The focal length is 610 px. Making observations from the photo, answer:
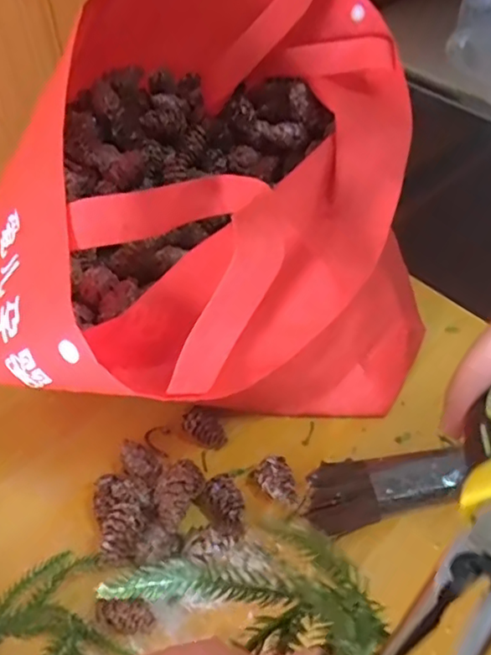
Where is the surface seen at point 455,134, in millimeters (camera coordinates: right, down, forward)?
(239, -219, 681)

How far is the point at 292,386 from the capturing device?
41.8cm

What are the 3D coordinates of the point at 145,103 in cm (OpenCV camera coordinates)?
(-8.5, -19.0, 52.6)

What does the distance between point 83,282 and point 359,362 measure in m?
0.190

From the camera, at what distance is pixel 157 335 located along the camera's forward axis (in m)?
0.336

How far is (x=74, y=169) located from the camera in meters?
0.455

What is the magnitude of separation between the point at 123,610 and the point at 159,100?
0.395 metres

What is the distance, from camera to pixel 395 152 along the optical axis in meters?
0.404

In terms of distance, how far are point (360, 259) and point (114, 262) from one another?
0.523 ft

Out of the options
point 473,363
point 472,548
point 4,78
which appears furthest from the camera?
point 4,78

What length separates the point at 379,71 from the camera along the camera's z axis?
0.476m

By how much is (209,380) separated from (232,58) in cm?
28.3

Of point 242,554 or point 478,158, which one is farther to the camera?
point 478,158

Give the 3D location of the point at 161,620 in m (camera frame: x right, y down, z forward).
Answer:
(-0.048, 0.169, 0.353)

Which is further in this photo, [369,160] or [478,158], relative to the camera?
[478,158]

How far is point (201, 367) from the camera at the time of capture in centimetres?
30.6

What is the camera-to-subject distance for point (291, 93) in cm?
49.8

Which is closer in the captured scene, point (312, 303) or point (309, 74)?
point (312, 303)

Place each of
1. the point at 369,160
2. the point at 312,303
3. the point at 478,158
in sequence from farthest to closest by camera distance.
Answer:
the point at 478,158, the point at 369,160, the point at 312,303

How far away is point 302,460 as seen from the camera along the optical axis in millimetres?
425

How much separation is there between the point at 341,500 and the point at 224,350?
14.3 centimetres

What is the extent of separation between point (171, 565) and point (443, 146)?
571 millimetres

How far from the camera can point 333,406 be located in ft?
1.423
